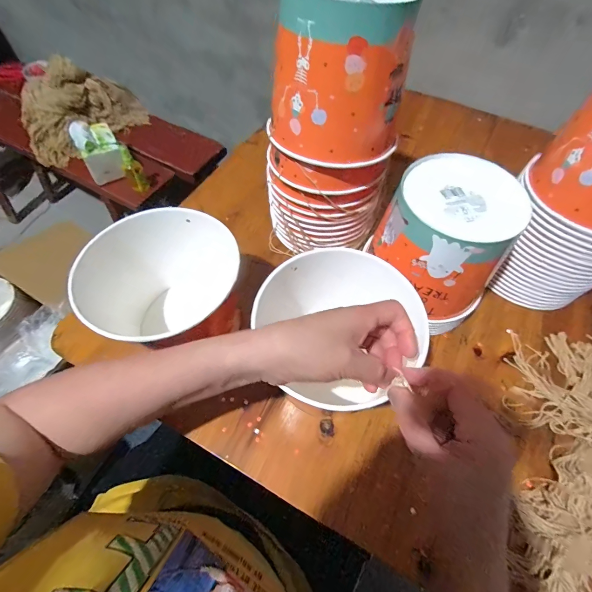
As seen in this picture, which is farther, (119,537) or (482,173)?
(482,173)

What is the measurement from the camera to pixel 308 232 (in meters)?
0.45

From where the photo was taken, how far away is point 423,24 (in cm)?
66.3

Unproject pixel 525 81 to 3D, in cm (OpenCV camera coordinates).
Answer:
(47.9, -44.6, 65.9)

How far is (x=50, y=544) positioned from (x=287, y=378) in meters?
0.18

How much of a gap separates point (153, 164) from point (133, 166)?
0.07 metres

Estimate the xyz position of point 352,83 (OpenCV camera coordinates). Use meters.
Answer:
(0.053, -0.199, 0.299)

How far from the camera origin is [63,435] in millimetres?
249

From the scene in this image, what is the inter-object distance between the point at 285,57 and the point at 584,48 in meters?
0.65

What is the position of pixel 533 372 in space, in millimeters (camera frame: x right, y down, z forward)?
(308, 99, 407)

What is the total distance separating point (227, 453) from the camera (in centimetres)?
36.1

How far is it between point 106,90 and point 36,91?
178 mm

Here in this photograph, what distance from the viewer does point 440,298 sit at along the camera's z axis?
0.37 metres

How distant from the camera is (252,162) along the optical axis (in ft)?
1.82

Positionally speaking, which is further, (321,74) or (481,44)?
(481,44)

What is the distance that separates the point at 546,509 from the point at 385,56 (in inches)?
18.50

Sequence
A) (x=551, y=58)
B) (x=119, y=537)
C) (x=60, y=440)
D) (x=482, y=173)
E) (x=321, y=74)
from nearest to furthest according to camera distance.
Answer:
(x=119, y=537), (x=60, y=440), (x=321, y=74), (x=482, y=173), (x=551, y=58)

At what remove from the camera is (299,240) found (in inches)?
18.24

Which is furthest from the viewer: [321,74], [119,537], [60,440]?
[321,74]

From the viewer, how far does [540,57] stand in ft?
2.06

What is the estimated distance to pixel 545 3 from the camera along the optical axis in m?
0.58

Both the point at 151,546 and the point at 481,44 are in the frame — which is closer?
the point at 151,546

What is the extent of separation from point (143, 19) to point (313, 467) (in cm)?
134.8
